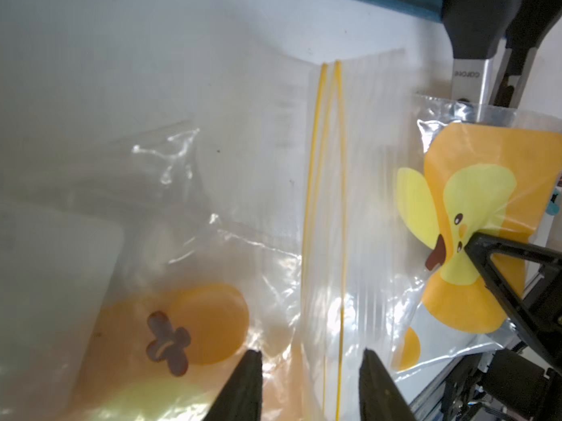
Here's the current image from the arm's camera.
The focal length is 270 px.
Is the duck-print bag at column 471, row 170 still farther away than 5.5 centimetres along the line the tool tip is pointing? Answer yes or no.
Yes.
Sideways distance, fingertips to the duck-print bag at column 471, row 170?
10 centimetres to the right.
